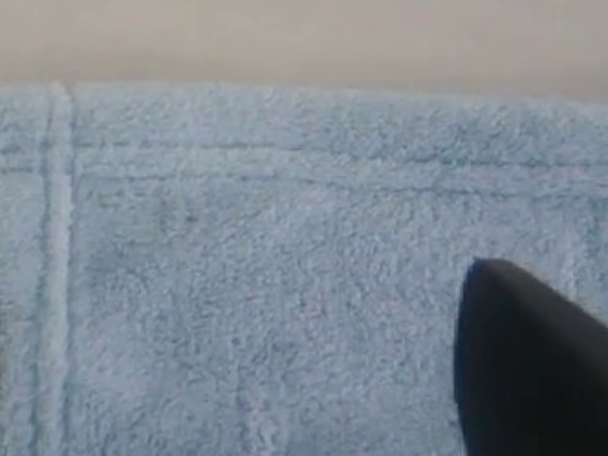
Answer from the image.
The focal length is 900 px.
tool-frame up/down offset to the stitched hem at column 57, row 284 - Down: 2.8 cm.
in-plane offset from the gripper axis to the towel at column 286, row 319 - Right: 1.1 cm; down: 3.7 cm.
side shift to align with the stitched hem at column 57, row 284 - Left: 3.9 cm.
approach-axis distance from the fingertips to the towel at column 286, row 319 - 7.1 cm.
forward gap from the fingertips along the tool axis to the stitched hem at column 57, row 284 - 7.2 cm.
